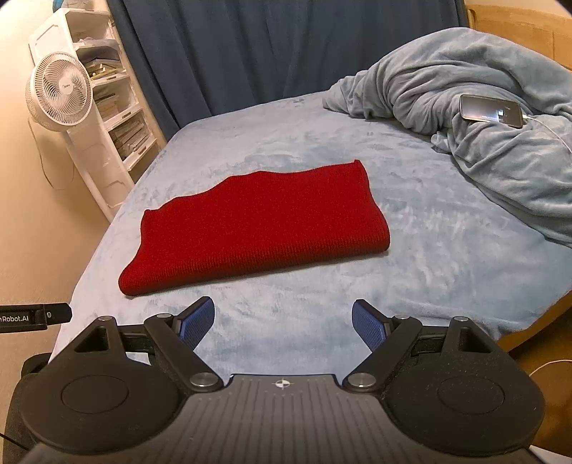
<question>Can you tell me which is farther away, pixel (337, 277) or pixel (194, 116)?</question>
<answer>pixel (194, 116)</answer>
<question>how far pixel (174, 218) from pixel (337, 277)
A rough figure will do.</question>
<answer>roughly 38 cm</answer>
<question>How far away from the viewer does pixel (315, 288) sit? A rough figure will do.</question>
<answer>roughly 39 cm</answer>
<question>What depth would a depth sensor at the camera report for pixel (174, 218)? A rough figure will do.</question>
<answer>roughly 56 cm</answer>
